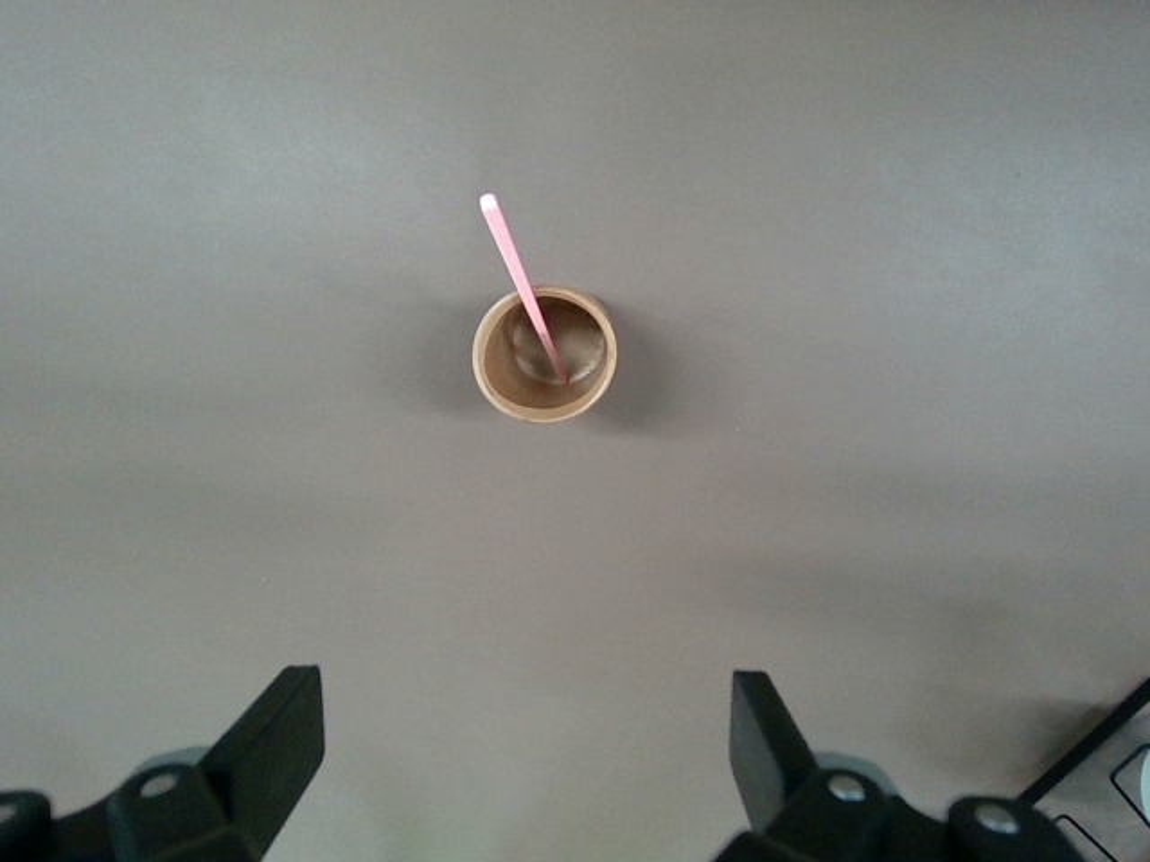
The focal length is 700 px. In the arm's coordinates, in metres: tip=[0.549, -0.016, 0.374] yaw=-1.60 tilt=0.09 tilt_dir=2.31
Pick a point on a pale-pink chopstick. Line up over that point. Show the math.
Pale-pink chopstick: at (489, 205)
Going straight down, the gripper lands at: (593, 422)
Offset right in the picture ≈ -0.037 m
Offset up in the picture ≈ 0.133 m
Picture right, in the arm's axes = (cos(yaw), sin(yaw)) = (cos(-1.60), sin(-1.60)) = (-0.029, -1.000)
Picture up, in the arm's axes = (-sin(yaw), cos(yaw)) = (1.000, -0.029)
Move = offset right × picture right + offset up × picture up = -0.037 × (-0.029, -1.000) + 0.133 × (1.000, -0.029) = (0.134, 0.033) m
Goal = tip + move = (0.549, -0.016) + (0.134, 0.033) = (0.683, 0.017) m
Length of the move = √(0.134² + 0.033²) = 0.138 m
Lined up to begin with (within 0.02 m)? 0.138 ≥ 0.02, so no
